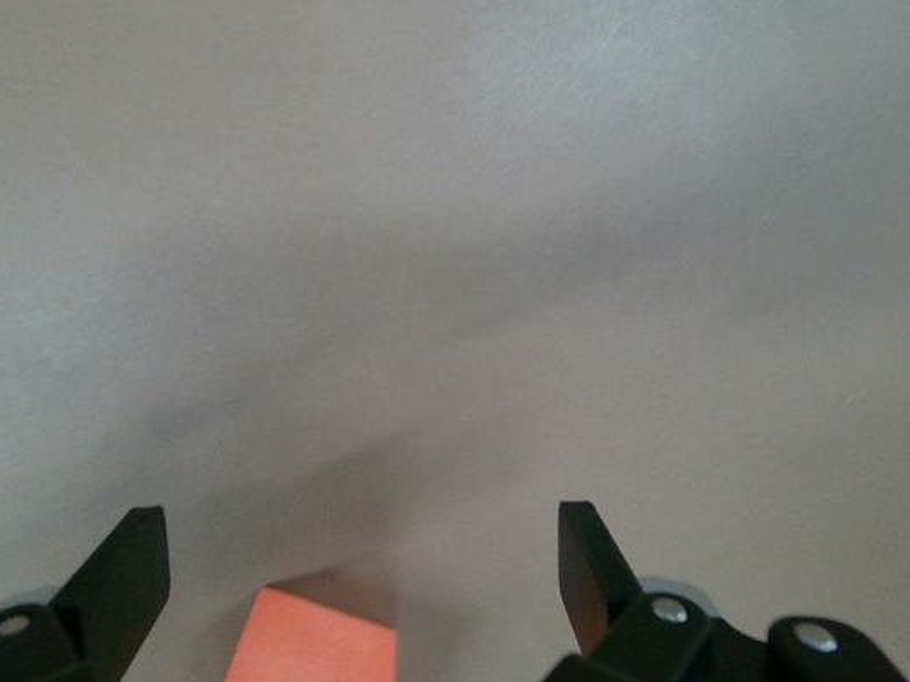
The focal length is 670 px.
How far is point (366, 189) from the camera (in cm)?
25.9
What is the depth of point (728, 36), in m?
0.247
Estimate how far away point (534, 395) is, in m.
0.269
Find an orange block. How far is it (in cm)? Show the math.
Location: (306, 641)
Opposite edges: (242, 635), (395, 635)
Span in pixels = 395 − 242 = 153 px
Actual span ≈ 6.5 cm
Distance = focal length × actual span ÷ span in pixels = 670 × 6.5 ÷ 153 = 28.5 cm
